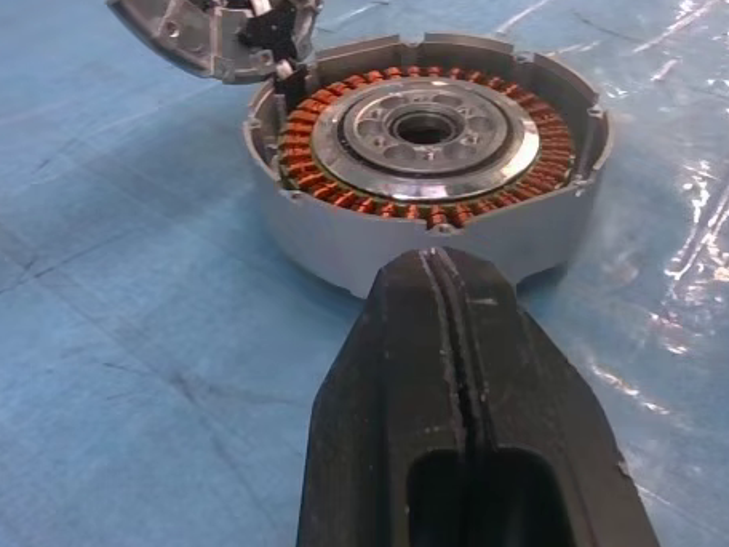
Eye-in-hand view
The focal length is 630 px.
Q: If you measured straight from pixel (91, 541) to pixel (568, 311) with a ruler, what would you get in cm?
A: 11.6
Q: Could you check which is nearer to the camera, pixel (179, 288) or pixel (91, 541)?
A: pixel (91, 541)
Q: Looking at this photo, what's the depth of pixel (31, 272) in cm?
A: 17.1
